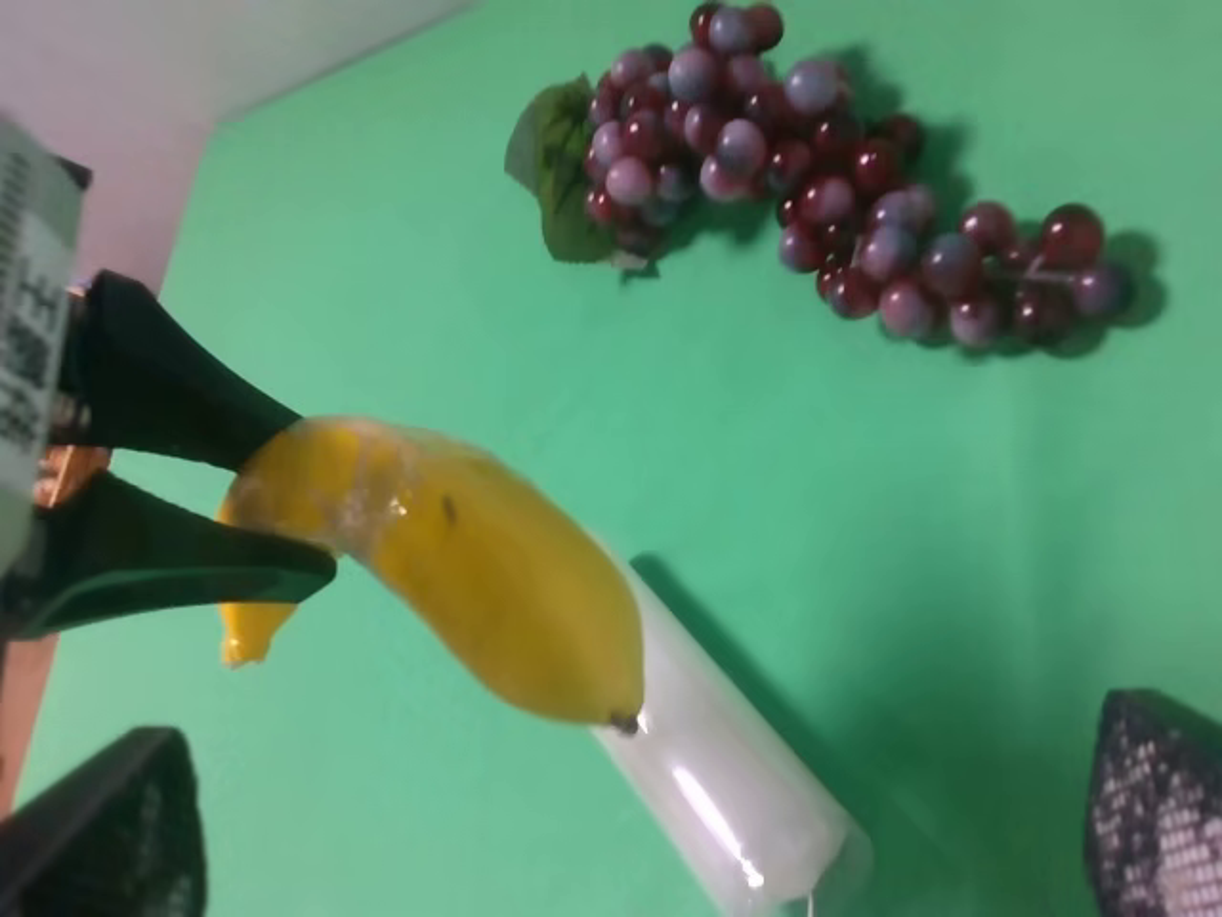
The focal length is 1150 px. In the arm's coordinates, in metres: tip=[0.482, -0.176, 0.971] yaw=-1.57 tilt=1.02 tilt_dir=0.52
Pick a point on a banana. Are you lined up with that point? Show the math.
Banana: at (478, 574)
Where the gripper would land if lowered straight down: right of the image
Offset right in the image: about -0.071 m
Offset up in the image: about 0.049 m
Image right, in the arm's axes = (cos(yaw), sin(yaw)) = (cos(-1.57), sin(-1.57)) = (0.001, -1.000)
Image up, in the arm's axes = (-sin(yaw), cos(yaw)) = (1.000, 0.001)
Move = offset right * image right + offset up * image up = -0.071 * (0.001, -1.000) + 0.049 * (1.000, 0.001) = (0.049, 0.071) m
New position = tip + move = (0.482, -0.176) + (0.049, 0.071) = (0.531, -0.105) m
Length of the move = sqrt(0.049^2 + 0.071^2) = 0.086 m
Lined up (within 0.02 m)? 0.086 >= 0.02, so no
